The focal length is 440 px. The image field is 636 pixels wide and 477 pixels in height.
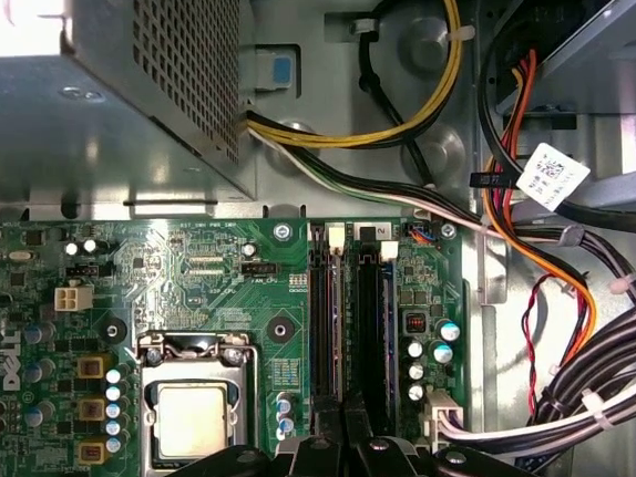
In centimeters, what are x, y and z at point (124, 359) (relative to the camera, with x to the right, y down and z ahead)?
(-8.5, 5.3, 19.1)

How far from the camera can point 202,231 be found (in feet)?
0.64

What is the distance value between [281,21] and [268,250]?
0.361ft

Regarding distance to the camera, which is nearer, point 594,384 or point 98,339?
point 594,384

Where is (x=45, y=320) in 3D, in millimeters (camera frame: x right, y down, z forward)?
(-122, 37, 194)

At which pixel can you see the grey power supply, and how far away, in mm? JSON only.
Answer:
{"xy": [95, 94], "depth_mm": 68}

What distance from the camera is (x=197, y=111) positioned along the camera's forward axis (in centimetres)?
11.1

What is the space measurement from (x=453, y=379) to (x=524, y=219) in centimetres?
7.2

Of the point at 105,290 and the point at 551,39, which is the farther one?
the point at 105,290

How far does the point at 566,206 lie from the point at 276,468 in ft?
0.34

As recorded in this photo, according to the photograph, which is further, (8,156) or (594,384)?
(594,384)

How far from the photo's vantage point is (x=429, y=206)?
18.8cm

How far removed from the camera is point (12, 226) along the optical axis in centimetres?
19.7

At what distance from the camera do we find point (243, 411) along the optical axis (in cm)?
18.6

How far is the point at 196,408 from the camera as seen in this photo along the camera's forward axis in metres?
0.19

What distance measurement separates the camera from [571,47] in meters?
0.14

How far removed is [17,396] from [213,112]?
0.16 m

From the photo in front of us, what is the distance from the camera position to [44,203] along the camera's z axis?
0.20 metres
